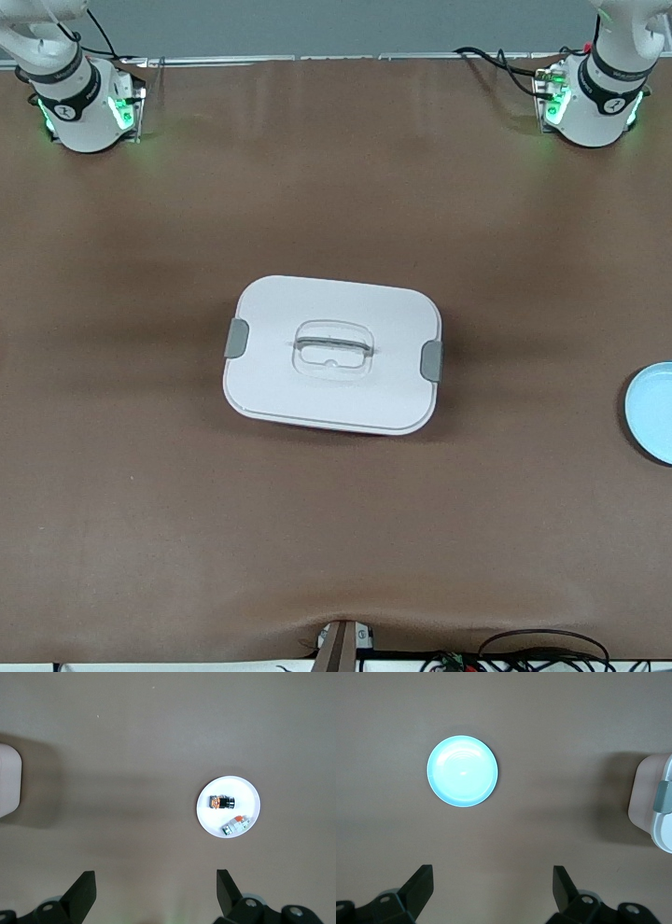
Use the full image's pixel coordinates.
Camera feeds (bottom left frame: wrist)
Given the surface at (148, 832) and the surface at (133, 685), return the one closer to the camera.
surface at (133, 685)
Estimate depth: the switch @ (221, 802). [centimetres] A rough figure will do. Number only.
58
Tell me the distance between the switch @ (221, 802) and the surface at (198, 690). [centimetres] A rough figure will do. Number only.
31
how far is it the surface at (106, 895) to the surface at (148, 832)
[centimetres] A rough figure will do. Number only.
26
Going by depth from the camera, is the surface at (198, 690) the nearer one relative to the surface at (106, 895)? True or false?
true
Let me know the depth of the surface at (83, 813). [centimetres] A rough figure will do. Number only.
61
